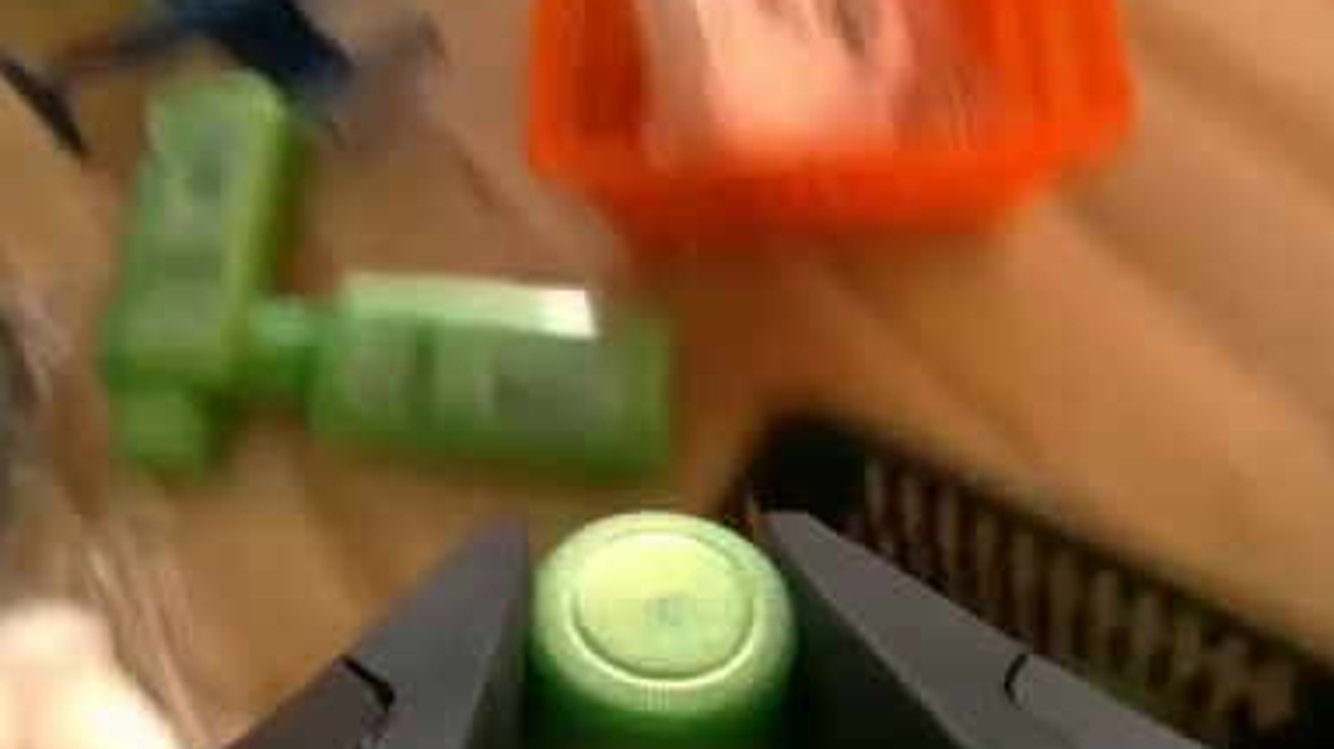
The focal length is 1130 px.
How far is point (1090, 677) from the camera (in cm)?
19.5
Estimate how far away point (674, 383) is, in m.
0.258
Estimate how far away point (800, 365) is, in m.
0.254
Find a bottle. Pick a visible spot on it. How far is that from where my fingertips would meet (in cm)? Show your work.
Where the fingertips would meet: pixel (662, 548), depth ≈ 10.9 cm
Bottle: pixel (439, 365), depth ≈ 24.3 cm
Forward = object depth - fingertip depth = 24.3 - 10.9 = 13.4 cm
Right of the fingertips ≈ -3.5 cm
Down from the fingertips ≈ -1.6 cm
Total distance = sqrt(forward^2 + right^2 + down^2) = sqrt(13.4^2 + (-3.5)^2 + (-1.6)^2) = 13.9 cm
